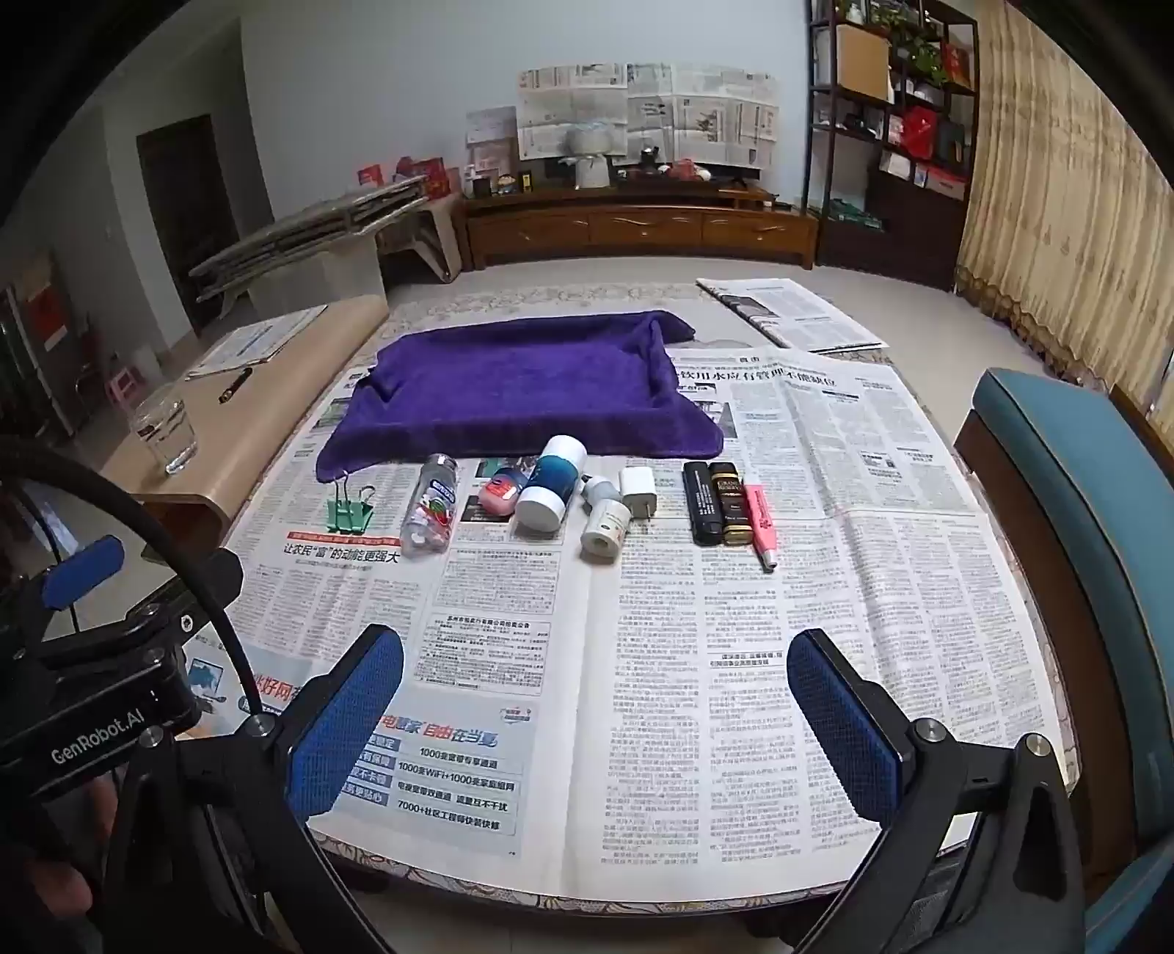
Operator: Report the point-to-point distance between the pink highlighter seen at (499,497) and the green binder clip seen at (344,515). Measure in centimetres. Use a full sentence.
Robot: The real-world distance between the pink highlighter seen at (499,497) and the green binder clip seen at (344,515) is approximately 15.4 centimetres.
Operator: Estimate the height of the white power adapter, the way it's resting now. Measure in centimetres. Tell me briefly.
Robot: The white power adapter rises 2.4 centimetres from the table.
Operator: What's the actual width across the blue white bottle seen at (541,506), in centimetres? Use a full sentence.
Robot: The physical width of the blue white bottle seen at (541,506) comes out to 3.3 centimetres.
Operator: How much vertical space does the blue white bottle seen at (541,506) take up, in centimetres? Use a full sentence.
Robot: The blue white bottle seen at (541,506) rises 3.4 centimetres from the table.
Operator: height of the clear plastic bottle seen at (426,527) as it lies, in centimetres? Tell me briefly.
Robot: The clear plastic bottle seen at (426,527) stands 3.3 centimetres high.
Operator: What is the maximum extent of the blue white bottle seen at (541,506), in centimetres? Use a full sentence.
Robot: The estimate for the length of the blue white bottle seen at (541,506) is 8.1 centimetres.
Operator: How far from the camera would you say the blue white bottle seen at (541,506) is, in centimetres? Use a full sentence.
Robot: The distance from the camera to the blue white bottle seen at (541,506) is 31.9 centimetres.
